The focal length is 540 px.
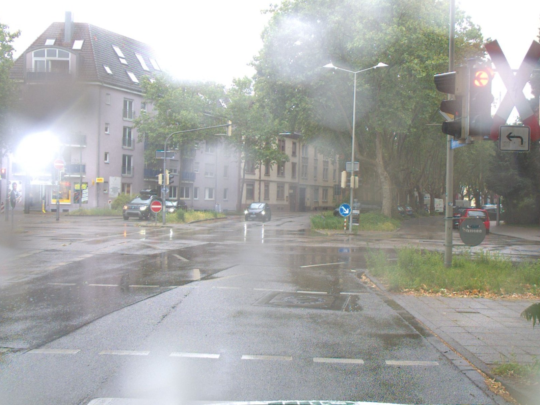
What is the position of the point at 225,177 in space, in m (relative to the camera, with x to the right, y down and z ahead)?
(-5.78, -3.16, 70.75)

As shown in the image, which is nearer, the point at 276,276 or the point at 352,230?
the point at 276,276

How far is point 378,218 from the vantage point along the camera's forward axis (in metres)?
35.2

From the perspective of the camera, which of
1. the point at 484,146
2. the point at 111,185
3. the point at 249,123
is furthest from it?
the point at 249,123

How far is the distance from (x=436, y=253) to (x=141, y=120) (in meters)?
43.9

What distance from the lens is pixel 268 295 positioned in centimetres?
867

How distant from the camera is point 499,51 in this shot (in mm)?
6919

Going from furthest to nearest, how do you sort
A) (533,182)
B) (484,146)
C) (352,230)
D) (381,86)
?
1. (533,182)
2. (381,86)
3. (352,230)
4. (484,146)

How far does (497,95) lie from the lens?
6926mm

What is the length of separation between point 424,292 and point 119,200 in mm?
42696

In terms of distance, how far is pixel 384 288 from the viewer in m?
9.58

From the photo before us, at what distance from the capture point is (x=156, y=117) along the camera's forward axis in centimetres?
5241

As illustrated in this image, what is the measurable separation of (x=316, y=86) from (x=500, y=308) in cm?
2703

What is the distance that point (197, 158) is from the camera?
6581cm

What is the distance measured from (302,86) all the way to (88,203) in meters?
28.4

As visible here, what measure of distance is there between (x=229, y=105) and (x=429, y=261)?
5621 cm

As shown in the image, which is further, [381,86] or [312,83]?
[381,86]

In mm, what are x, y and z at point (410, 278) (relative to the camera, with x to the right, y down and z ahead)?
(2494, 1297, 9637)

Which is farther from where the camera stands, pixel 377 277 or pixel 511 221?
pixel 511 221

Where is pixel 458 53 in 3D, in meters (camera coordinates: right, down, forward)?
(2.45, -1.84, 7.01)

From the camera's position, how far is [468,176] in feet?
23.4

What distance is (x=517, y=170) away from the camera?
40749 millimetres

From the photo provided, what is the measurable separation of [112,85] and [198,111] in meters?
8.83
